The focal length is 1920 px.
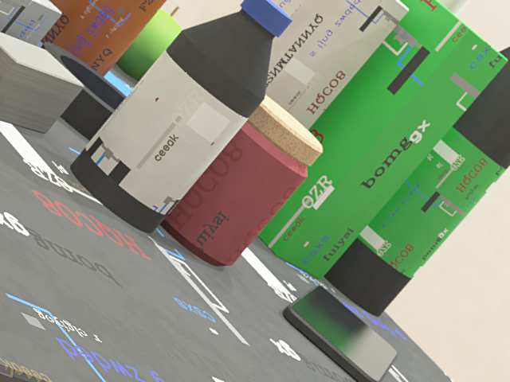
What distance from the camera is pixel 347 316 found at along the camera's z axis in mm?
1337

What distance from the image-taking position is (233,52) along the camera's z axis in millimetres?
1111

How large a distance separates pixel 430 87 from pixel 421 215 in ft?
0.39

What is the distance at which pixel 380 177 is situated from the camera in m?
1.40

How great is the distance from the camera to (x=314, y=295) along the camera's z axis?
1.31 meters

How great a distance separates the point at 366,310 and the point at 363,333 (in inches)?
5.55

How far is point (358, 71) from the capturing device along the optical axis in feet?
4.59

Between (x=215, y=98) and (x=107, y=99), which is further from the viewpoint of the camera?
(x=107, y=99)

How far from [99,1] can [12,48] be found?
0.809 ft

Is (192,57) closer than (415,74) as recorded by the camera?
Yes

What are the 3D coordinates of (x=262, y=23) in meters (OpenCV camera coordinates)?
(0.004, -0.098, 1.118)

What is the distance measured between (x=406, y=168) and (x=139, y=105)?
344mm

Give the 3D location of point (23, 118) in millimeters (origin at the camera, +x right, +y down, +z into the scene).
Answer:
(-136, -43, 1132)

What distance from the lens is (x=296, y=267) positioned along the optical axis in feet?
4.63

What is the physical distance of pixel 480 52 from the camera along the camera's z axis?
1.38m

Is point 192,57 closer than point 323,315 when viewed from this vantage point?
Yes

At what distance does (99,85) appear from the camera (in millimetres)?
1335
